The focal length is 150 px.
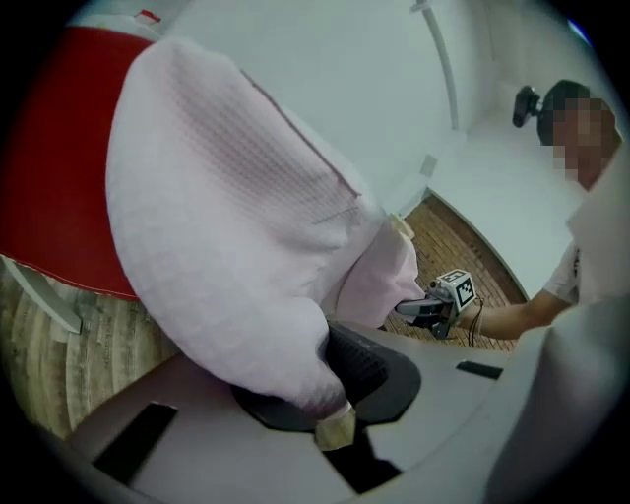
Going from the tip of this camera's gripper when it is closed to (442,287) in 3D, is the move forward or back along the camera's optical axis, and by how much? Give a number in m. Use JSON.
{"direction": "forward", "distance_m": 0.180}

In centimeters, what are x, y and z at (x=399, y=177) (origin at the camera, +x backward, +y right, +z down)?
(-129.5, 80.0, -71.4)

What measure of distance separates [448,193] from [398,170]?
1.909ft

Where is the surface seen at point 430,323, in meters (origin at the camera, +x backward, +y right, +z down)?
(-0.290, 0.272, 0.182)

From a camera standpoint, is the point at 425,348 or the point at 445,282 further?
the point at 445,282

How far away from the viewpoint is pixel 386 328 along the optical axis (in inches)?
57.66

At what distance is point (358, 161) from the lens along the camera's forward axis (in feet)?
3.293

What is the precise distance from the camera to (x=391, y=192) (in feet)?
4.664

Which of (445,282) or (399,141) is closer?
(445,282)

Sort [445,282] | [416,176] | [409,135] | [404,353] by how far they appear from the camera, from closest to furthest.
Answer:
[404,353]
[445,282]
[409,135]
[416,176]

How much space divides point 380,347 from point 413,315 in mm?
308

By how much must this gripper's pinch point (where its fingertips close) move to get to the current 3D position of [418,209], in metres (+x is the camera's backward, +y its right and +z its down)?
(-1.367, 1.129, -0.508)

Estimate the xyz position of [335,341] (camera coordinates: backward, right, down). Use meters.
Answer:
(-0.092, 0.011, 0.063)

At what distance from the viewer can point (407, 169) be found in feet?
4.099

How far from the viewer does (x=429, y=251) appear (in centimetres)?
133.2

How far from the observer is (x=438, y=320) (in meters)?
0.275

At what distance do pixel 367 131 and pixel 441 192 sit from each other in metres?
1.019

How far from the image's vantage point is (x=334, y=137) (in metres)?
0.798

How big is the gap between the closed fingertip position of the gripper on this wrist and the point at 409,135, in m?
1.501

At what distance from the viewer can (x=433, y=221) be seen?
1352mm

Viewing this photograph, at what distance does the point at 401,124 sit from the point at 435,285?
122.3 centimetres

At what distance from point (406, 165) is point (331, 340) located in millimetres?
1637

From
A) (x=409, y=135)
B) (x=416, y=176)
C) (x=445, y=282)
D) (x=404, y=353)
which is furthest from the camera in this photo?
(x=416, y=176)

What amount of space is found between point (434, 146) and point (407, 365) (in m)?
1.947

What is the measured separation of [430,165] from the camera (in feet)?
3.887

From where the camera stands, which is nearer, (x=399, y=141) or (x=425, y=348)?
(x=425, y=348)
